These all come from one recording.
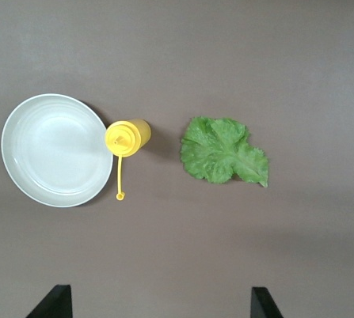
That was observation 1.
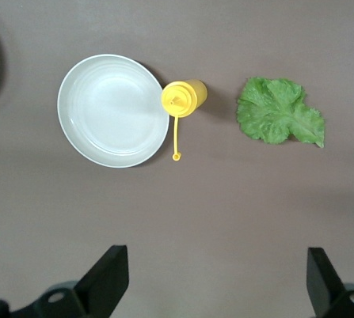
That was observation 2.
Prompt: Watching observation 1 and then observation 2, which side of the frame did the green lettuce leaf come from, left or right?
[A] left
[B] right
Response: A

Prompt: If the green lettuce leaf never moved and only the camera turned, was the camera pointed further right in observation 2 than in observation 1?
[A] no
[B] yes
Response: A

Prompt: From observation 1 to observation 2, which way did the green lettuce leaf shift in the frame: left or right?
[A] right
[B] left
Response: A

